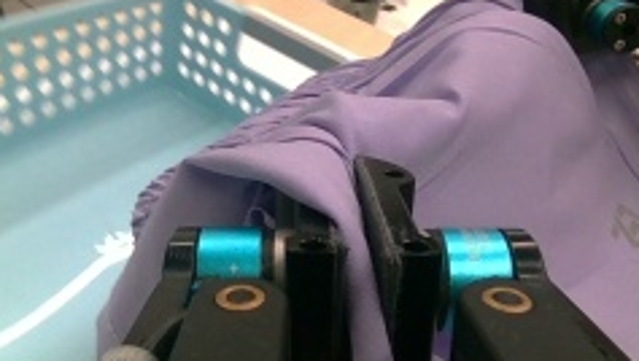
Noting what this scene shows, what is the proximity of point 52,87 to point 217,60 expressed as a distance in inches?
4.32

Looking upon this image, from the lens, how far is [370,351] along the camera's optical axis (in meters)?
0.086

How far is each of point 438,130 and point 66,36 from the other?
0.276 metres

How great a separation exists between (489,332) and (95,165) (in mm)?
342

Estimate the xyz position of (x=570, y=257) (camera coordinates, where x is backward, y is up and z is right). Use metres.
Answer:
(-0.199, -0.026, 0.083)

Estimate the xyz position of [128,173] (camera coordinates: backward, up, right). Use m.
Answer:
(-0.368, 0.004, -0.123)

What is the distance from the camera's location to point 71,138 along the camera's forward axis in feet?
1.241

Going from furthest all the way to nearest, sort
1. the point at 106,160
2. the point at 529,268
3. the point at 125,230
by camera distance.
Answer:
the point at 106,160
the point at 125,230
the point at 529,268

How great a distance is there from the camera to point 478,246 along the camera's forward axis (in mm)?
89

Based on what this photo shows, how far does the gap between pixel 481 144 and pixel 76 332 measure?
0.680 ft

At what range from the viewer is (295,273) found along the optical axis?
0.282ft

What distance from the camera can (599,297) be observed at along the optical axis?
0.668 feet

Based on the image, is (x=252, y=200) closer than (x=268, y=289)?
No

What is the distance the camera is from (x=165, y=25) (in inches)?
15.98

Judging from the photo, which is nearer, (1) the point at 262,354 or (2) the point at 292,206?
(1) the point at 262,354

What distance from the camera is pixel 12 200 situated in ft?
1.069

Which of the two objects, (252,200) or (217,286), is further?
(252,200)

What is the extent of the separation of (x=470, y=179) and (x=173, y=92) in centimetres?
31.3

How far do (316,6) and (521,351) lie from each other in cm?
64.9

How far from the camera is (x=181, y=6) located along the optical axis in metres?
0.401

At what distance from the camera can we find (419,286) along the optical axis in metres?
0.084

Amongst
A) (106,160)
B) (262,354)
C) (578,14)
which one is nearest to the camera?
(262,354)

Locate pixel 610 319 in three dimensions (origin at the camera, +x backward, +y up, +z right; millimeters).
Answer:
(-202, -47, 98)
